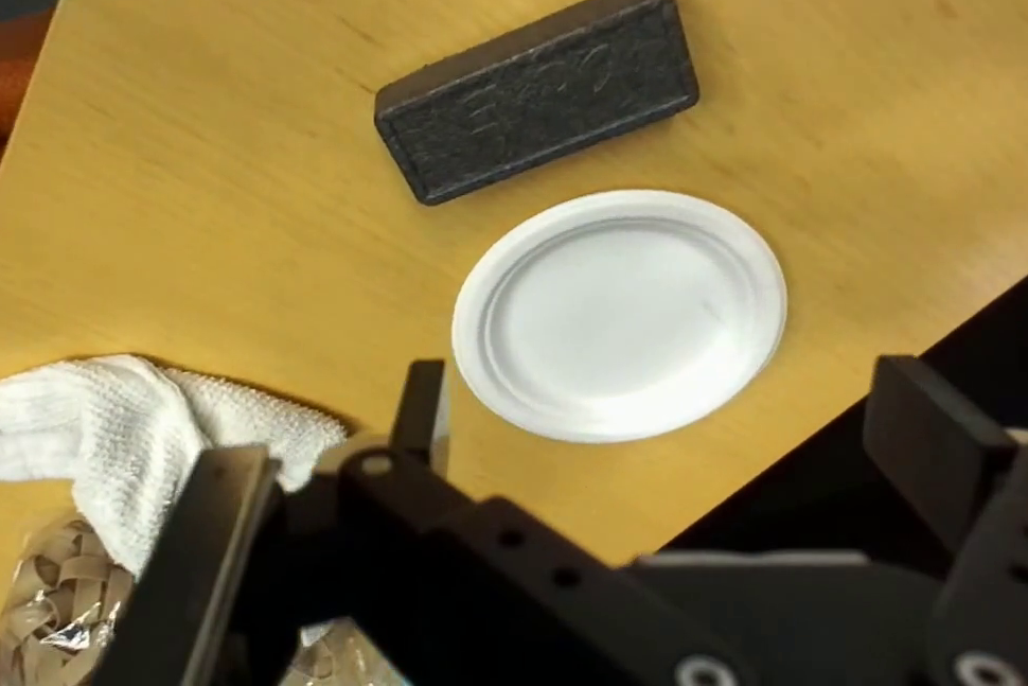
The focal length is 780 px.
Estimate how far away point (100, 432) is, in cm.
40.4
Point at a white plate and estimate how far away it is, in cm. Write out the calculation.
Location: (620, 313)
Edge pixels: (454, 315), (784, 315)
Apparent span = 784 − 454 = 330 px
True span ≈ 17.3 cm
Distance = focal length × true span / apparent span = 780 × 17.3 / 330 = 40.9 cm
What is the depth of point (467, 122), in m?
0.318
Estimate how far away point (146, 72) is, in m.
0.323
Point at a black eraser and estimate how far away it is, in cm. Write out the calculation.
Location: (582, 77)
Edge pixels: (392, 155), (682, 35)
Apparent span = √((682 − 392)² + (155 − 35)²) = 314 px
True span ≈ 12.6 cm
Distance = focal length × true span / apparent span = 780 × 12.6 / 314 = 31.3 cm
